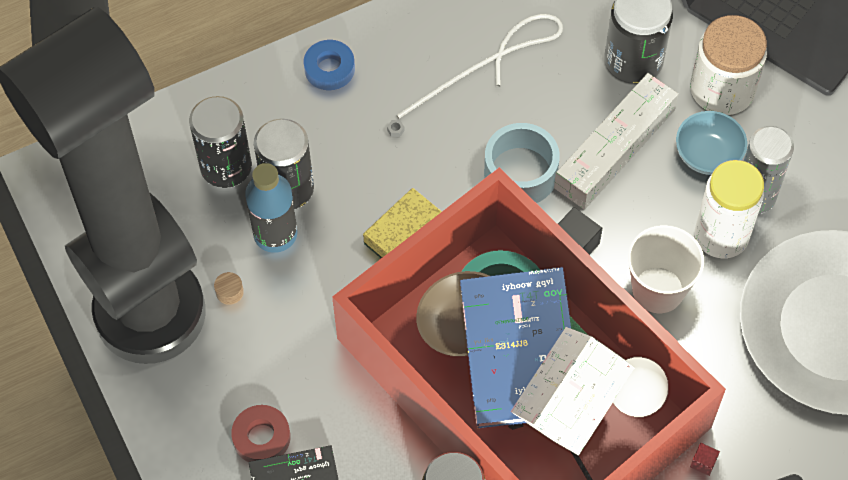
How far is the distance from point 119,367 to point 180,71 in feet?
3.474

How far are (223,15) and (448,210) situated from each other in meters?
1.177

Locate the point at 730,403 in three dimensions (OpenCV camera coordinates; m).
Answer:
(0.365, 0.195, 2.159)

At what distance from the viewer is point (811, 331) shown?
86.49 inches

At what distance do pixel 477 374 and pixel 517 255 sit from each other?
19.0 centimetres

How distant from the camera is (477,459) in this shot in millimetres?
2028

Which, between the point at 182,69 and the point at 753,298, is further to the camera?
the point at 182,69

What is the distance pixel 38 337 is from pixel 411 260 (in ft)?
3.227

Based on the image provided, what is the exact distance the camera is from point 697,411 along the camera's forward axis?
202.6 cm

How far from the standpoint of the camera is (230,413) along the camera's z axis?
2.158 meters

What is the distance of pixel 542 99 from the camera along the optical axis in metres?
2.354

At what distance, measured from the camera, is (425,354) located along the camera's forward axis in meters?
2.188

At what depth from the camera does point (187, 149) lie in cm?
232.3

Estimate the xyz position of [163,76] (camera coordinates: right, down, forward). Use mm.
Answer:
(-451, -283, 3140)

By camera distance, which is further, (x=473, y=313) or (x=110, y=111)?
(x=473, y=313)

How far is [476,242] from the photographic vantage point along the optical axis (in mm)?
2256

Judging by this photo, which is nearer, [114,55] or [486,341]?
[114,55]

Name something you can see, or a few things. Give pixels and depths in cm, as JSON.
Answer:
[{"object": "can", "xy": [287, 156], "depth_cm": 217.7}, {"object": "ball", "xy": [642, 389], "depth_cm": 201.8}]
